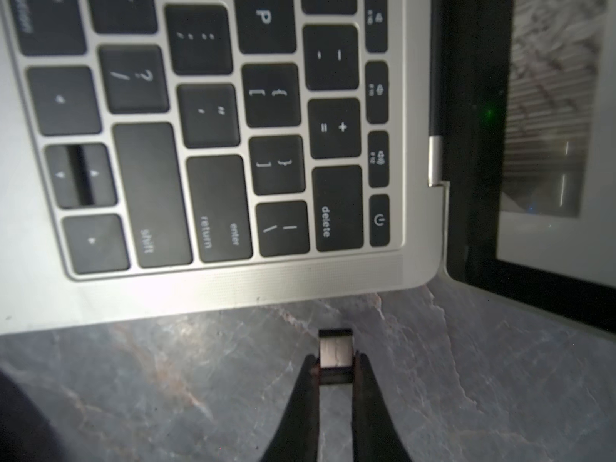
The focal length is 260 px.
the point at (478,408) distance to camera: 11.5 centimetres
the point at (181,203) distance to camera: 8.1 centimetres
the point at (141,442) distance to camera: 11.0 centimetres
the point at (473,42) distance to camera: 7.0 centimetres
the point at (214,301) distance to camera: 8.8 centimetres
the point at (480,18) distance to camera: 6.8 centimetres
